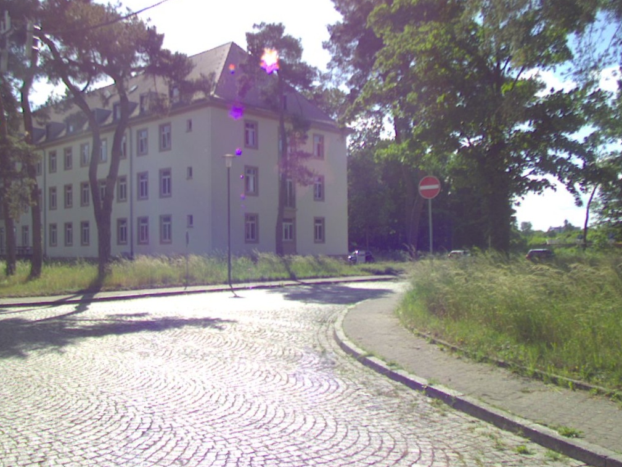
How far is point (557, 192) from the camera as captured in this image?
2058cm

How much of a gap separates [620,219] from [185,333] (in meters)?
81.4

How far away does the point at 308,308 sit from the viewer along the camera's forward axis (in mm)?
17587

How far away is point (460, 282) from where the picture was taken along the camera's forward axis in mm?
11902

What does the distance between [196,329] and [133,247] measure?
3849 cm

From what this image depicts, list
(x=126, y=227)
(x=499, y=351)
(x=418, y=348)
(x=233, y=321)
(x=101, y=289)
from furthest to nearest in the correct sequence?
(x=126, y=227) > (x=101, y=289) > (x=233, y=321) > (x=418, y=348) > (x=499, y=351)

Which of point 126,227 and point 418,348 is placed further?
point 126,227

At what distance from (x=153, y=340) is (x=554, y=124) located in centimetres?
1221

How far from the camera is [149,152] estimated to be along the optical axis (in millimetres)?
48015

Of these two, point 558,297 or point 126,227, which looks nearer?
point 558,297

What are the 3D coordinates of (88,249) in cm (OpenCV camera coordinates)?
(-2000, 139, 5340)

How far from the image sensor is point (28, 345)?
9.95 metres

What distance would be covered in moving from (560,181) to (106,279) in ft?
51.9

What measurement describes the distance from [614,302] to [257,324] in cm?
736

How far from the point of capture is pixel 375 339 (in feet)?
35.0

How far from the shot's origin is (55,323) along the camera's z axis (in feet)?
42.6

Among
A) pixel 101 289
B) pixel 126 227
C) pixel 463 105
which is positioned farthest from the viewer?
pixel 126 227

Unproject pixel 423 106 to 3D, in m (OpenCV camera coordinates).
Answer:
(3.29, -3.65, 18.81)

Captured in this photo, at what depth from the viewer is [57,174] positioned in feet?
187

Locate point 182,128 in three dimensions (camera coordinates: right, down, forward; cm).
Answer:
(-970, -767, 4542)

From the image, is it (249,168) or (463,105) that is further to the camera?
(249,168)

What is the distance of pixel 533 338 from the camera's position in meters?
8.40

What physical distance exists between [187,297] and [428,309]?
1187 cm
